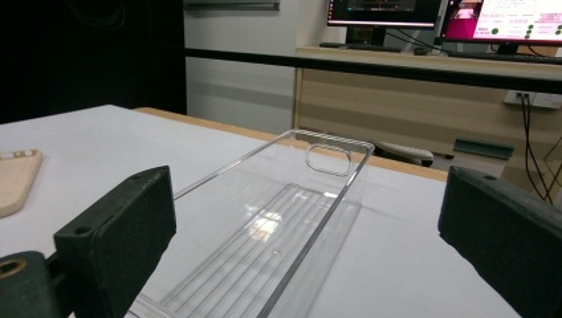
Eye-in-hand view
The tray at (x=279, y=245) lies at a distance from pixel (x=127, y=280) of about 0.20 m.
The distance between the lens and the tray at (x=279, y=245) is 0.26 m.
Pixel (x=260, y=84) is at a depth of 1.66 m.
